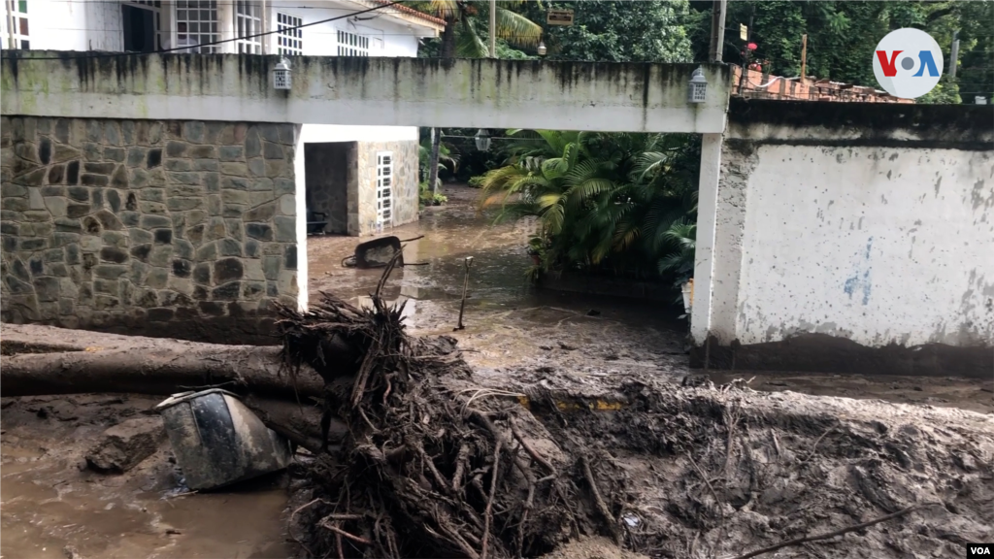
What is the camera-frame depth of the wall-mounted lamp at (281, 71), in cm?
863.3
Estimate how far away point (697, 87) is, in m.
8.273
